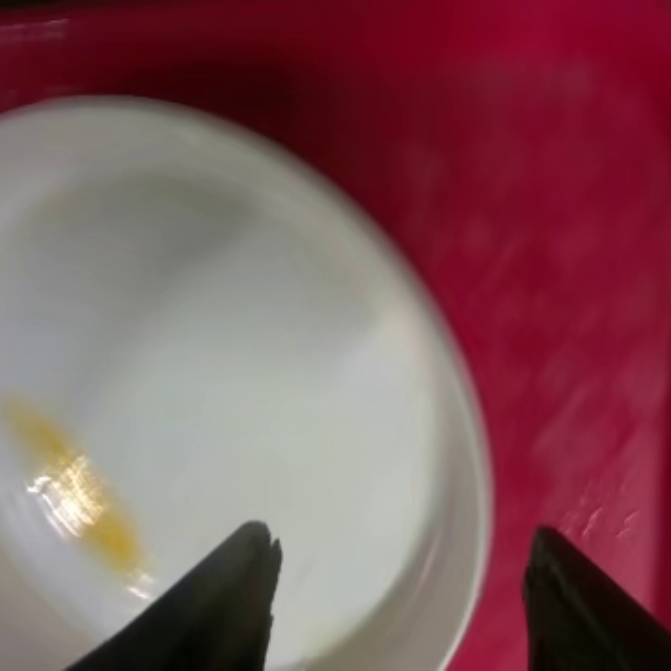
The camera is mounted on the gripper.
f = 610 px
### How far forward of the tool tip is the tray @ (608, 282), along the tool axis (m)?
0.066 metres.

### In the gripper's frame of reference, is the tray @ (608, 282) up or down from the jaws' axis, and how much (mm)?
Up: 22 millimetres.

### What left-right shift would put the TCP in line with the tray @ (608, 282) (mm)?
Right: 51 millimetres.

